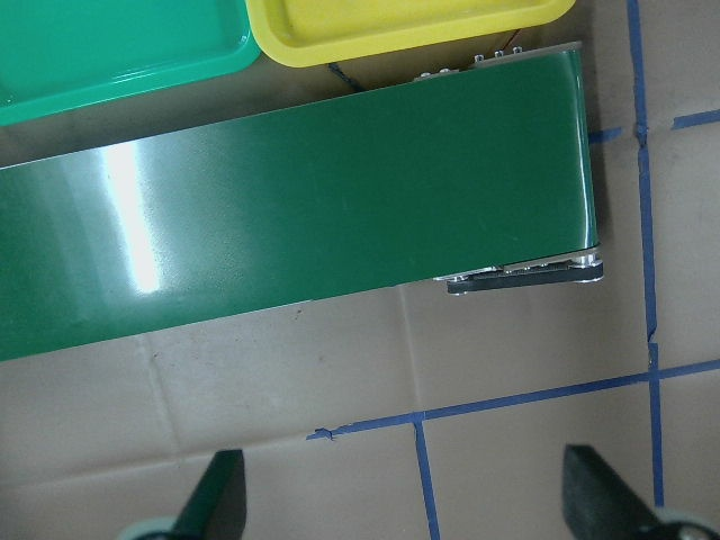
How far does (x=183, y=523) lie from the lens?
11.0 centimetres

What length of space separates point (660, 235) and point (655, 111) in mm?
113

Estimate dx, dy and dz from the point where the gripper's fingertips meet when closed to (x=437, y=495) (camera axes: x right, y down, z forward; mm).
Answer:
(63, 181, 387)

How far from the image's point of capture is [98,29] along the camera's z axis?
43.3cm

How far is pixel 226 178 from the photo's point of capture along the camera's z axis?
396mm

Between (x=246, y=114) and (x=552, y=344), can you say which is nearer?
(x=246, y=114)

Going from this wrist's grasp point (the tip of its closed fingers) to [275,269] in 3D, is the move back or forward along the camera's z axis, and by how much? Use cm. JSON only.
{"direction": "forward", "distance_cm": 25.2}

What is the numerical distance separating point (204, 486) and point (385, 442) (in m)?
0.43

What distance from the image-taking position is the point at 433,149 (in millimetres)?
394

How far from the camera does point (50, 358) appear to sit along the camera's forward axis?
50.2cm

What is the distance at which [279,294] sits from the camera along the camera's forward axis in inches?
16.36

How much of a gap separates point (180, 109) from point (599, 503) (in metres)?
0.44

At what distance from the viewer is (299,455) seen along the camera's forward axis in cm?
53.3

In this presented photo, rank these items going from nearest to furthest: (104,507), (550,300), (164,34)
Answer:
(164,34), (550,300), (104,507)

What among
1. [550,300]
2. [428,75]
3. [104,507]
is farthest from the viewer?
[104,507]

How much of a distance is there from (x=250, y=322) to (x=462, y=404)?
0.23 metres

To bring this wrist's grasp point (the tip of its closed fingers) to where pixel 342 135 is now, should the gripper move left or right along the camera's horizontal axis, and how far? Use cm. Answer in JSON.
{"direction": "left", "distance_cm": 2.9}

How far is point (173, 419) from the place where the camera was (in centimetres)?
52.0

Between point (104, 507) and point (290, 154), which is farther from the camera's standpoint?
point (104, 507)

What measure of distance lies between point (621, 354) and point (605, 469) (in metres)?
0.43

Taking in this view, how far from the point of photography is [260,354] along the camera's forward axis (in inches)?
19.93

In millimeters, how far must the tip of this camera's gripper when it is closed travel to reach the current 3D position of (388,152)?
277

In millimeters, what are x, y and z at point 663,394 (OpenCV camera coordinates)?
(300, 130, 525)

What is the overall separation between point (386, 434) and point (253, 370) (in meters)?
0.15

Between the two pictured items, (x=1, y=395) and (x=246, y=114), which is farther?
(x=1, y=395)

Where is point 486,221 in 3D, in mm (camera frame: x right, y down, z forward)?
(94, -36, 407)

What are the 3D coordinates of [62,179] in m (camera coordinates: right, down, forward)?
(-0.230, -0.066, 0.393)
